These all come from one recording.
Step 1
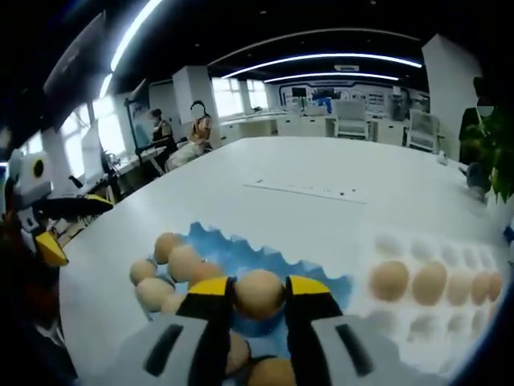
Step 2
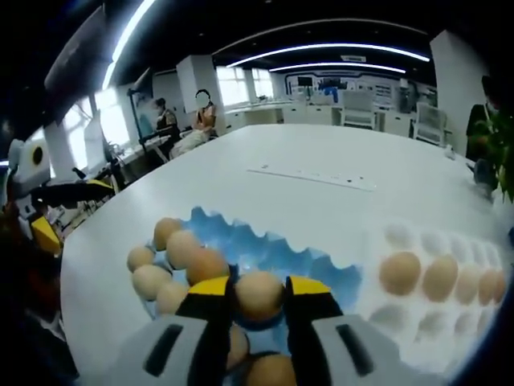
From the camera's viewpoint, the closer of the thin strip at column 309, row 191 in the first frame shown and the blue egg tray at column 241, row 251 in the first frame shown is the blue egg tray.
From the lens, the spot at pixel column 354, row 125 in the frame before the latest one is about 185.8cm away.
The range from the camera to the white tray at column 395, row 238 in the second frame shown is 14.1cm.
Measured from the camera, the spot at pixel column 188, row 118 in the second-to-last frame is 376.1cm away.
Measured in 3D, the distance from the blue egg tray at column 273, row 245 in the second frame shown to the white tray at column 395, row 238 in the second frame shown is 14.2cm.
